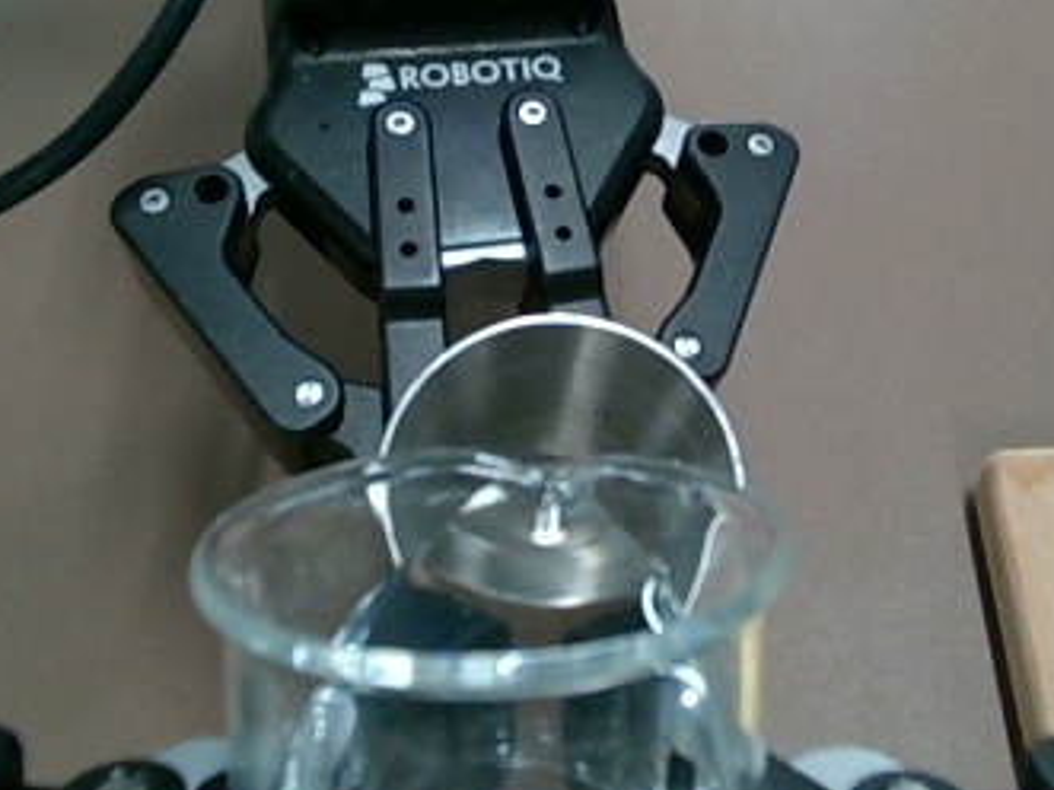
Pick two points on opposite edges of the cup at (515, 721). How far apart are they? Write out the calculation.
Physical span ~ 4.8 cm
Endpoints: (230, 721), (753, 721)
Span in pixels = 753 - 230 = 523 px
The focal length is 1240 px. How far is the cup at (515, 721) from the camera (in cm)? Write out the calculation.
Distance from the camera = focal length * physical span / span in pixels = 1240 * 4.8 / 523 = 11.4 cm
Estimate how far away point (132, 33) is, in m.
0.398
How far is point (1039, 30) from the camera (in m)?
0.392
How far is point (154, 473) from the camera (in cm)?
31.0
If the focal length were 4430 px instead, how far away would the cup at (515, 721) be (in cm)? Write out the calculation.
Distance from the camera = focal length * physical span / span in pixels = 4430 * 4.8 / 523 = 40.7 cm
